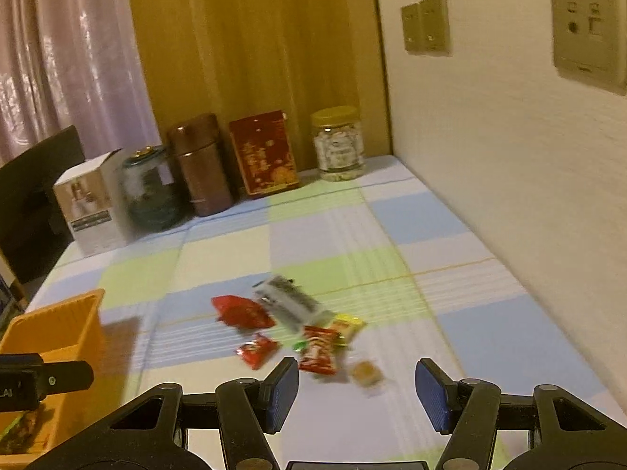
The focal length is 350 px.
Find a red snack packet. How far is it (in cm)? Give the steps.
Position in the image: (243, 313)
Edge pixels: (239, 328), (246, 298)
Apparent span = sqrt((246 - 239)**2 + (328 - 298)**2) = 31 px
Actual span ~ 3.4 cm
Distance from the camera = focal length * actual span / apparent span = 350 * 3.4 / 31 = 38.4 cm
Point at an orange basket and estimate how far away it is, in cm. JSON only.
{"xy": [65, 330], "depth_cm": 38.6}
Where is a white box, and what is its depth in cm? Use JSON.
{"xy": [89, 192], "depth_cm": 53.3}
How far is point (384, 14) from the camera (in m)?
0.562
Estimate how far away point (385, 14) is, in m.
0.557
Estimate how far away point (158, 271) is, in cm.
52.8
